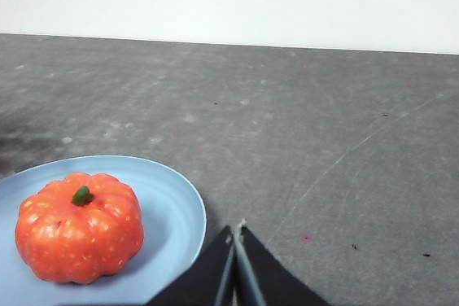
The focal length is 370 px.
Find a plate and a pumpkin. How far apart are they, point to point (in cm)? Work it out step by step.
Plate: at (176, 206), depth ≈ 31.7 cm
Pumpkin: at (79, 227), depth ≈ 22.7 cm
Gap in the image plane ≈ 4.5 cm
Depth gap = 31.7 − 22.7 = 9.0 cm
Total distance = √(gap in the image plane² + depth gap²) = √(4.5² + 9.0²) = 10.1 cm
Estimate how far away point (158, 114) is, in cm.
48.2
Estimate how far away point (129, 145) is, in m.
0.415
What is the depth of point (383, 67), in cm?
62.5
